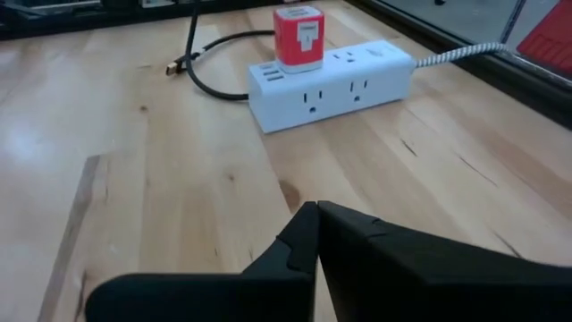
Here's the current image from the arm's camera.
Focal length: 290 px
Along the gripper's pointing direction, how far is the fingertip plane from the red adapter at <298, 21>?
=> 0.117 m ahead.
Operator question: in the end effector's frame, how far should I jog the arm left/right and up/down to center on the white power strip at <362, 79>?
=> Move 0.048 m to the right and 0.037 m up.
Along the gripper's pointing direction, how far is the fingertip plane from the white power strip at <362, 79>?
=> 0.141 m ahead.
